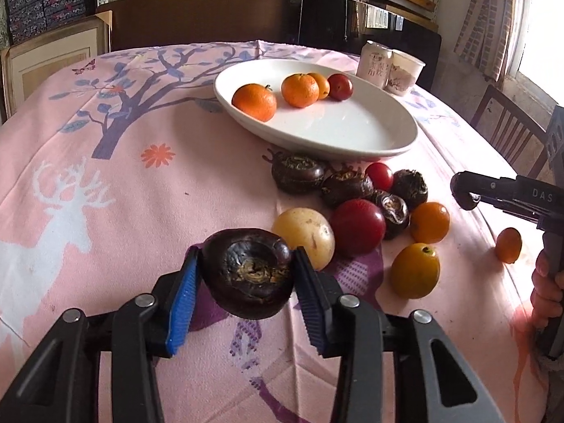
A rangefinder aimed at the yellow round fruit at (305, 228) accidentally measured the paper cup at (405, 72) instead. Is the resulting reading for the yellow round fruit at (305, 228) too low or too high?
too high

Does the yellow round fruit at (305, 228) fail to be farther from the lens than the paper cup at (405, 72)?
yes

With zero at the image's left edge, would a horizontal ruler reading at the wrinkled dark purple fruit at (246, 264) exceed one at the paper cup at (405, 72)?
no

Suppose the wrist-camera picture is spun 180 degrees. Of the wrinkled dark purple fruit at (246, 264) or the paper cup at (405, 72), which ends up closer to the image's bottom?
the paper cup

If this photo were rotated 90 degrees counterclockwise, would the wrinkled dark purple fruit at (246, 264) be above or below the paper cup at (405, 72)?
below

